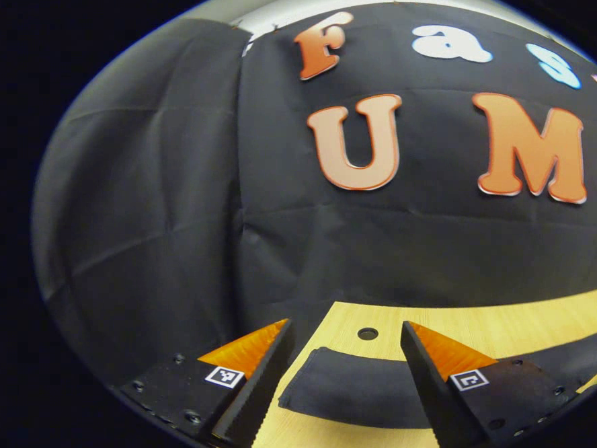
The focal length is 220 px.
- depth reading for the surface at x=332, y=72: 559 millimeters
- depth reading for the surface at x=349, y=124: 577 millimeters
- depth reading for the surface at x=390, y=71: 449 millimeters
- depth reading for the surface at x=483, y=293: 424 millimeters
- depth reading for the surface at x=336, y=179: 645 millimeters
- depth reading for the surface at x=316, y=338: 526 millimeters
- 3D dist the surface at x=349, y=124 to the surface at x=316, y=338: 718 millimeters
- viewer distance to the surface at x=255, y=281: 835 millimeters
